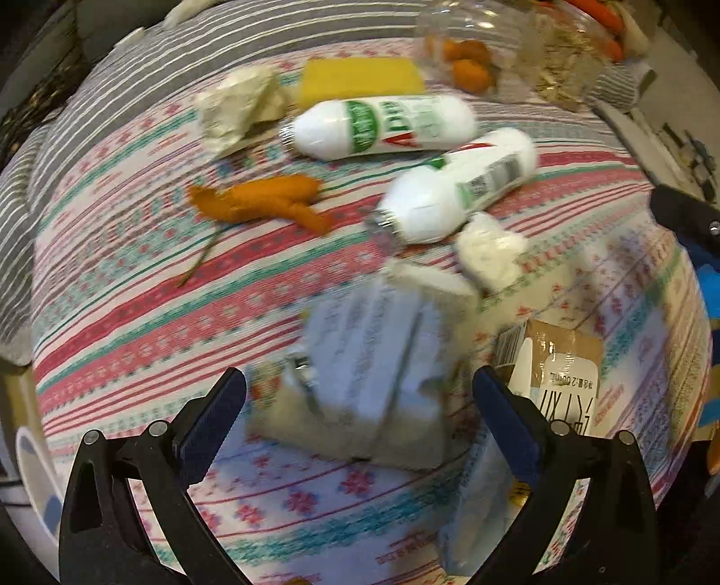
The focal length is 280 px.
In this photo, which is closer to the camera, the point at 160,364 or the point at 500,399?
the point at 500,399

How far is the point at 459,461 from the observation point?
10.8 cm

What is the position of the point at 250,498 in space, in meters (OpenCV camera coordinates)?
(-0.051, 0.096, 0.097)

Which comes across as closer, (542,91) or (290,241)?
(290,241)

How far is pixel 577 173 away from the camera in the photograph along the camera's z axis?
0.17 meters

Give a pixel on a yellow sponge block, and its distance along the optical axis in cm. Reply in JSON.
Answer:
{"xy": [360, 77], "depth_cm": 14.7}

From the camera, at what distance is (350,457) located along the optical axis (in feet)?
0.35

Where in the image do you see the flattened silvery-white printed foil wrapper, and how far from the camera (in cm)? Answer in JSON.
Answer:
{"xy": [374, 383], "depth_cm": 11.3}

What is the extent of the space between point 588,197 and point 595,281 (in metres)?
0.09

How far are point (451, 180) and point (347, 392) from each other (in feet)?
0.34

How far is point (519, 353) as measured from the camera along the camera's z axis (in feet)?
0.30

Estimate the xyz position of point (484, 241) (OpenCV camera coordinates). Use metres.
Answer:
(0.059, -0.025, 0.121)

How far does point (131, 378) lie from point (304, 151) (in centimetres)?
16.4

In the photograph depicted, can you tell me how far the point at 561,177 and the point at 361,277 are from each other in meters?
0.19

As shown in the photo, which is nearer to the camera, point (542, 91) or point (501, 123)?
point (501, 123)

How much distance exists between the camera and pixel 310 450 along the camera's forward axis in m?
0.11

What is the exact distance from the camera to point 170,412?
0.351 ft

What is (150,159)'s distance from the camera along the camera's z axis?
0.512ft

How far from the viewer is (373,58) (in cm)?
15.6
